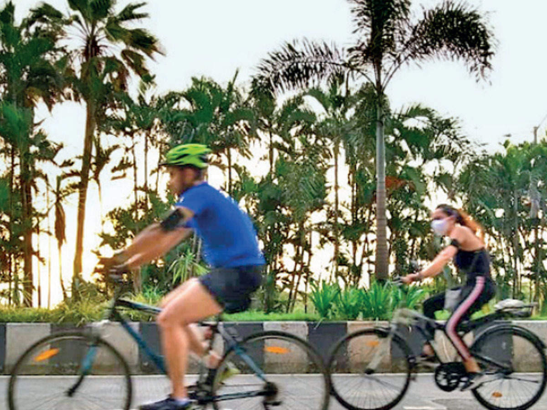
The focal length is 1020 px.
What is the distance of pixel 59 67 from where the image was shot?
134 feet

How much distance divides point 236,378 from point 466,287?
2714 millimetres

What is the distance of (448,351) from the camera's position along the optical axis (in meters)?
8.45

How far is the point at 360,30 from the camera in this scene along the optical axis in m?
22.8

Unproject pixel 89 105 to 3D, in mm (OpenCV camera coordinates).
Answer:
(-7460, -4040, 41188)

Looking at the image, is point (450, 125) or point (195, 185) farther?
point (450, 125)

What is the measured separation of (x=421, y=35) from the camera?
74.6 ft

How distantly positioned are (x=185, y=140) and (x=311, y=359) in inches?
1305

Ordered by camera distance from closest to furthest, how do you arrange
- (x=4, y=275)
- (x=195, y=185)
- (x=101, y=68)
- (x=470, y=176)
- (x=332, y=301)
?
(x=195, y=185) → (x=332, y=301) → (x=470, y=176) → (x=4, y=275) → (x=101, y=68)

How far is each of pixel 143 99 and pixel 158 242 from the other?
37.5 m

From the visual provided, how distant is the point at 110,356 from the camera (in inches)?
248

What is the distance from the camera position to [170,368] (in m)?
5.94

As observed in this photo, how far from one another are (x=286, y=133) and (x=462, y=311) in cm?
3489

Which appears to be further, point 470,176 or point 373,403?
point 470,176

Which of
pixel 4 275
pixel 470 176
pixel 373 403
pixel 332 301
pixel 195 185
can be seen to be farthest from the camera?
pixel 4 275

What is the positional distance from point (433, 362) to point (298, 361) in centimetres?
196

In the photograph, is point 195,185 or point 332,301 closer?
point 195,185

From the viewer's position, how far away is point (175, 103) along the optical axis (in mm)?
42219

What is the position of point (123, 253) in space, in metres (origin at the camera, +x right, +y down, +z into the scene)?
(-0.88, 0.28, 5.95)

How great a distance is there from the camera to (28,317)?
11.6m

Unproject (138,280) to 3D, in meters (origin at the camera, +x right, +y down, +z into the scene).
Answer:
(-4.04, 2.28, 30.45)

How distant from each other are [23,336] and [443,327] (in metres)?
5.12

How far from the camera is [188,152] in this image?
6039 millimetres
